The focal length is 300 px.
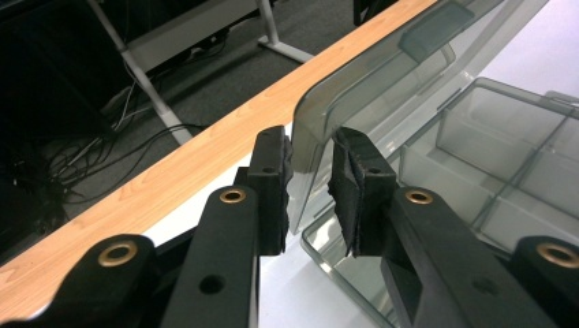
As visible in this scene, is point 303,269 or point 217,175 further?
point 217,175

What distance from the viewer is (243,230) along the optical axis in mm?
65

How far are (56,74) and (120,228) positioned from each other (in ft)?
3.866

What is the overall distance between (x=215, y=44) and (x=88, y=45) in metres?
0.746

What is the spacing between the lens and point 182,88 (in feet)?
5.724

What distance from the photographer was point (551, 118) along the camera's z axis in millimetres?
200

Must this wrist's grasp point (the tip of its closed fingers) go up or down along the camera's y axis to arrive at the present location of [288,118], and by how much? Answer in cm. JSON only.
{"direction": "up", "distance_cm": 5.0}

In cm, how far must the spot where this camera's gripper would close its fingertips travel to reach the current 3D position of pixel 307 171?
2.0

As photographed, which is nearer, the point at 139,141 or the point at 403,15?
the point at 403,15

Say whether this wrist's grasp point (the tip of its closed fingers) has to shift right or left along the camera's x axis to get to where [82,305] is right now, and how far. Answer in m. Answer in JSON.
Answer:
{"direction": "left", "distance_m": 0.040}

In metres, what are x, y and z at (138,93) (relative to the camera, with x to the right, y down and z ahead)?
(-0.898, -0.420, 1.758)

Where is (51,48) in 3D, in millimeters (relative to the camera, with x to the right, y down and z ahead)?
(-1124, -545, 1388)

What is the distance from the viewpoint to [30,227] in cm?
111.2

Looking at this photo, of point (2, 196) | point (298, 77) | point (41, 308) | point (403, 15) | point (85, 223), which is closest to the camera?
point (41, 308)

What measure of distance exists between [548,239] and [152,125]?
5.570 feet

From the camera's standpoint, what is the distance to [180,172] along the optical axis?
1.081 ft

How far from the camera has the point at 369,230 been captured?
3.43 inches

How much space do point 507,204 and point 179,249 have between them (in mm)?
178

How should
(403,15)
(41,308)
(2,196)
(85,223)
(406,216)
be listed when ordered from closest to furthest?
(406,216) → (41,308) → (85,223) → (403,15) → (2,196)

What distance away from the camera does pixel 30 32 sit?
1.311 metres

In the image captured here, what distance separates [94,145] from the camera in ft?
5.069

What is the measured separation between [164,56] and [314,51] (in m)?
0.800

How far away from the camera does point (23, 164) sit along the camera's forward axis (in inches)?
52.10

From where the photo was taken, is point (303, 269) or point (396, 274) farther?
point (303, 269)

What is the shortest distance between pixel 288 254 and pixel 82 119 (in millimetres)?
1445

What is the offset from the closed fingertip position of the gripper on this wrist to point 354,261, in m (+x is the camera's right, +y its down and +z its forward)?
(0.040, 0.072, 0.097)

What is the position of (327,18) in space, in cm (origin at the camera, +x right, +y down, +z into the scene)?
(24.5, -94.4, 191.6)
